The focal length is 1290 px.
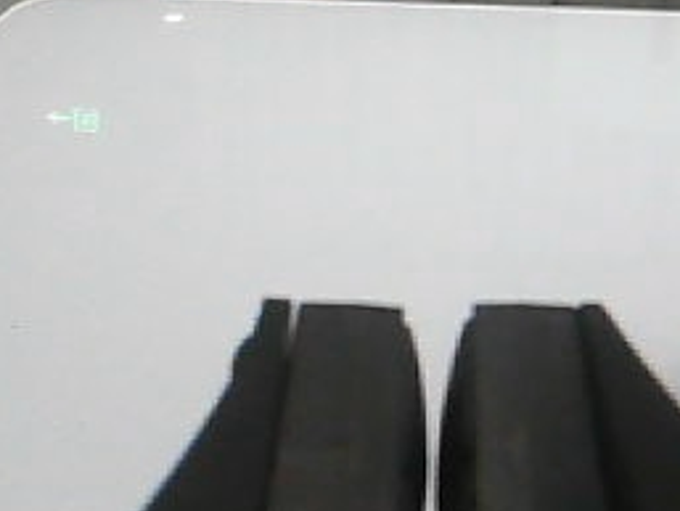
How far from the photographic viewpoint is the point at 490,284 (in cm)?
55.4

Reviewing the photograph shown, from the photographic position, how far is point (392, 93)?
75.3 centimetres

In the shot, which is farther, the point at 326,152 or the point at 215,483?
the point at 326,152

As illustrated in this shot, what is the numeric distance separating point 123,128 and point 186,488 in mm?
632

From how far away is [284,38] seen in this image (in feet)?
2.770

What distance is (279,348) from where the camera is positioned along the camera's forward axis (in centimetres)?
10.8

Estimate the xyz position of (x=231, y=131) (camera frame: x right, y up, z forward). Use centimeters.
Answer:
(-5.9, 6.7, 70.6)

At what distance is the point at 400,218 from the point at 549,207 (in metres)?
0.072

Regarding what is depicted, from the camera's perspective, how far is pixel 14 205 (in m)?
0.623

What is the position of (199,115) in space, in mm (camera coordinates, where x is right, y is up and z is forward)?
(-78, 78, 725)

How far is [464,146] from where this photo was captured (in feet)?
2.239

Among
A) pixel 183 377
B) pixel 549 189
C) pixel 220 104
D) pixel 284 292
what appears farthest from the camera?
pixel 220 104

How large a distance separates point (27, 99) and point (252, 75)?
129 millimetres

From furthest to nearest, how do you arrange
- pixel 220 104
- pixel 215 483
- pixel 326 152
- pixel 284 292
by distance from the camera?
pixel 220 104 > pixel 326 152 > pixel 284 292 > pixel 215 483

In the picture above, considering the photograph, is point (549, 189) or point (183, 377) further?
point (549, 189)

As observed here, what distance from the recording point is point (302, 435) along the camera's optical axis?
0.321ft

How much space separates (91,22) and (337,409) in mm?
804

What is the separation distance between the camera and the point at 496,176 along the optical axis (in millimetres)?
652

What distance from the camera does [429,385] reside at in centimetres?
48.2

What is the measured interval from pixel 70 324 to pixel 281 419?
44.1cm

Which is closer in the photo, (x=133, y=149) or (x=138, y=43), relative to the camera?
(x=133, y=149)

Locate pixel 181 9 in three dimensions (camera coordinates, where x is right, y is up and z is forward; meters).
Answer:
(-0.110, 0.170, 0.896)

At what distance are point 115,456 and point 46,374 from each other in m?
0.060
